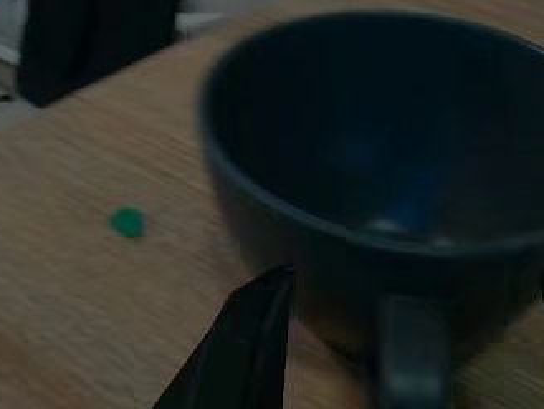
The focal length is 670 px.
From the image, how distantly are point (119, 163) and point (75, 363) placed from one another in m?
0.082

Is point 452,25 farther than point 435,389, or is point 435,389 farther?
point 452,25

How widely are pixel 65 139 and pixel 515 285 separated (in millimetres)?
177

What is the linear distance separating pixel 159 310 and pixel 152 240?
2.8cm

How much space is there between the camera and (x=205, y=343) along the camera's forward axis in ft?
0.277

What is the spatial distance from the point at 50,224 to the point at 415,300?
0.435 ft

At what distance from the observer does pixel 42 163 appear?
9.13 inches

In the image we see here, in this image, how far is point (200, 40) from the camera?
0.993ft

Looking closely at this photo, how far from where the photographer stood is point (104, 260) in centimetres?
19.7

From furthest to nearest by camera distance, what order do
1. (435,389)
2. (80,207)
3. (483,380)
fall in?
(80,207), (483,380), (435,389)

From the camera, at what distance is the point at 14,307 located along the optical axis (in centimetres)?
18.2

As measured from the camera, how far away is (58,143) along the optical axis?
0.790 feet

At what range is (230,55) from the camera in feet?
0.504

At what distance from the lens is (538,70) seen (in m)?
0.166

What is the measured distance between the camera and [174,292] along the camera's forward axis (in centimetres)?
18.8

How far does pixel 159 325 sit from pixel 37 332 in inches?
1.18

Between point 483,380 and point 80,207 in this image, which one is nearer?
point 483,380

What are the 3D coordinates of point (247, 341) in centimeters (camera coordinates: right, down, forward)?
(-0.3, 1.7, 8.4)

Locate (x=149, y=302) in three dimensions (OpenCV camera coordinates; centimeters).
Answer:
(-3.2, 2.6, 18.5)

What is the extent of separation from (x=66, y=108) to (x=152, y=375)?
0.129 meters

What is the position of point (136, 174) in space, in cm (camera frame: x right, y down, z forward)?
(-4.4, -1.0, 22.8)

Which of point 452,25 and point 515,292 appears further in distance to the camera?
point 452,25

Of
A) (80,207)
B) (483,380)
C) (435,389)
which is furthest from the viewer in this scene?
(80,207)
